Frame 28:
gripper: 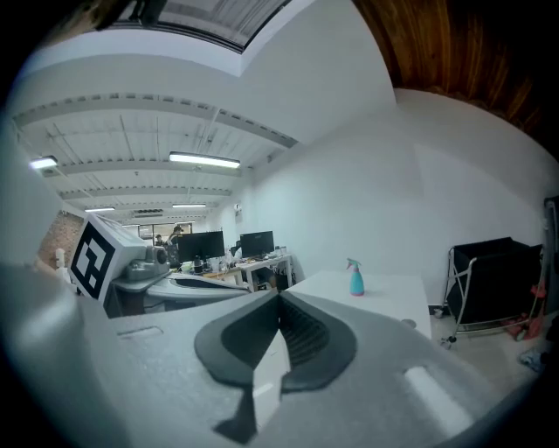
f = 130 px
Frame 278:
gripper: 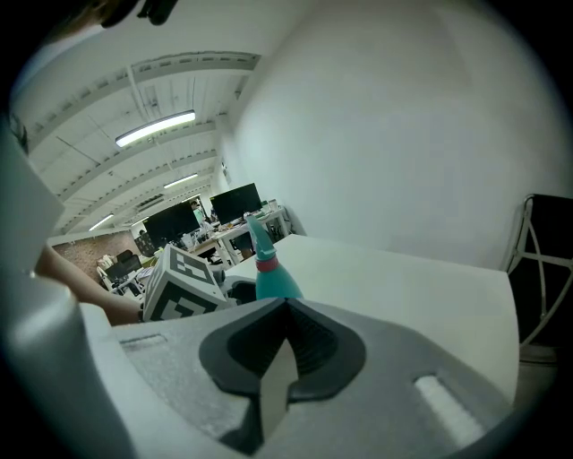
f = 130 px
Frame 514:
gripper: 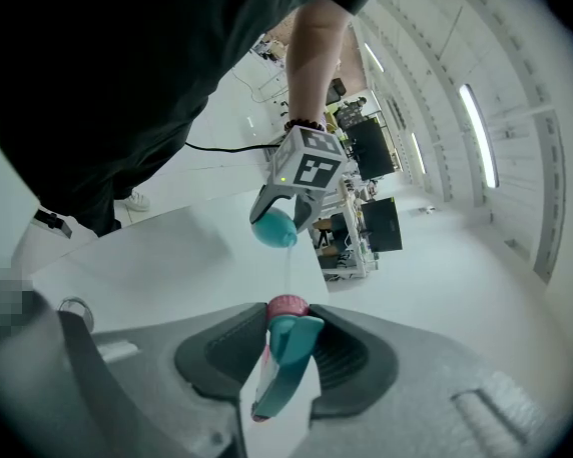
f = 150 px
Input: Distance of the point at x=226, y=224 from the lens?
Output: Around 0.36 m
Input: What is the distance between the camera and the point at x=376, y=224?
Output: Around 1.51 m
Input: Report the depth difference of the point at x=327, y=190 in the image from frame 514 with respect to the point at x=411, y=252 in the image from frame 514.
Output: Around -1.48 m
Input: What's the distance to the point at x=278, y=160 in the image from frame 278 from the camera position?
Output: Around 1.57 m
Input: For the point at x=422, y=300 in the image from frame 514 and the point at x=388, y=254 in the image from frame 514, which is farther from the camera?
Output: The point at x=388, y=254 in the image from frame 514
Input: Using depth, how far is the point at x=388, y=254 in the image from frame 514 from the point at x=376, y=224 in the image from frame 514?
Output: Around 0.76 m
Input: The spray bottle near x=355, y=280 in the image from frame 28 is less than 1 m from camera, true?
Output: Yes
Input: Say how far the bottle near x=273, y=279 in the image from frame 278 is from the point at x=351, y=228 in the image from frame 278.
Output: Around 1.19 m
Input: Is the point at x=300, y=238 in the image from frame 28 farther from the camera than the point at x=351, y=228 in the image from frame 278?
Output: Yes
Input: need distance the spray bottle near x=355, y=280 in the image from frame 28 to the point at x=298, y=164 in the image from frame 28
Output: Around 2.02 m
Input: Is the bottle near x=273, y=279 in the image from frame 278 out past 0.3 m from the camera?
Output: No
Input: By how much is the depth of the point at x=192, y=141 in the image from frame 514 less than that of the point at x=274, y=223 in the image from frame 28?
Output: 1.57 m
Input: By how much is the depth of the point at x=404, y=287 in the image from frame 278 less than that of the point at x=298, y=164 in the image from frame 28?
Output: 1.91 m
